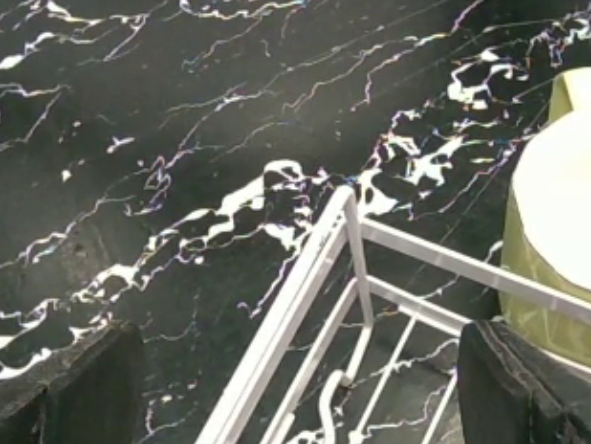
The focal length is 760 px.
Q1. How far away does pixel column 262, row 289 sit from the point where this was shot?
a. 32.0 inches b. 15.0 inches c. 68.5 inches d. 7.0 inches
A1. b

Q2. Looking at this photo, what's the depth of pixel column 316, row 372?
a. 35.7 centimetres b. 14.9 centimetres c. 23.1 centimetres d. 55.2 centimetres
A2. a

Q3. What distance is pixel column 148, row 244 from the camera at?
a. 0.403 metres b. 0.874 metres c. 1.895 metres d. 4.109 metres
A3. a

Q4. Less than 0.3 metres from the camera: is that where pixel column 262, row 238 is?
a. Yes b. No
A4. b

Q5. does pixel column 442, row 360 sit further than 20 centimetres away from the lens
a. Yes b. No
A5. a

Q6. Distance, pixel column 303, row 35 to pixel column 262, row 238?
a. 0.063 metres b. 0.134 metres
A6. b

